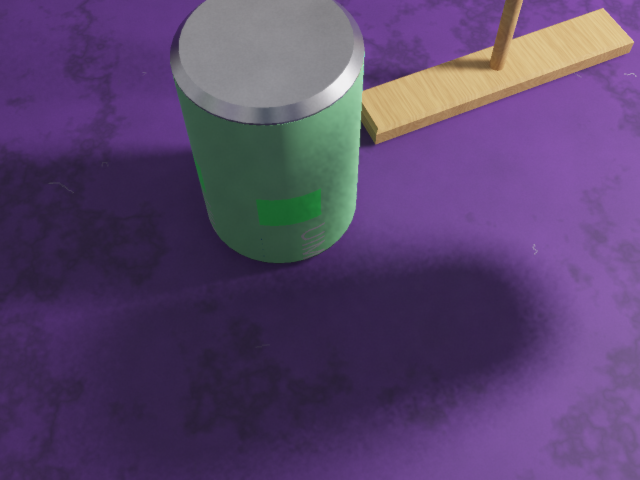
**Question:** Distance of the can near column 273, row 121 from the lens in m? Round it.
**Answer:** In camera coordinates, the can near column 273, row 121 has a depth of 0.27 meters.

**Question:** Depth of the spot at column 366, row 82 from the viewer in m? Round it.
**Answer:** Looking through the camera, the spot at column 366, row 82 is about 0.42 meters away.

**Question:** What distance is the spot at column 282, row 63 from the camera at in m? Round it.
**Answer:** The range from the camera to the spot at column 282, row 63 is 0.28 meters.

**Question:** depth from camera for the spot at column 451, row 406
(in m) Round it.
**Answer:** The distance between the camera and the spot at column 451, row 406 comes out to 0.32 meters.

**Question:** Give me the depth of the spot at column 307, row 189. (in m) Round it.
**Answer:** In camera coordinates, the spot at column 307, row 189 has a depth of 0.31 meters.

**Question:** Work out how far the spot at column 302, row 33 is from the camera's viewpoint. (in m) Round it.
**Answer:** In camera coordinates, the spot at column 302, row 33 has a depth of 0.28 meters.

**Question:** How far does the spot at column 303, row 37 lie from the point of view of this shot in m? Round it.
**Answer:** The spot at column 303, row 37 has a depth from the camera of 0.28 meters.

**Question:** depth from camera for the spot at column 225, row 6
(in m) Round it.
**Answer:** In this image, the depth of the spot at column 225, row 6 is roughly 0.29 meters.

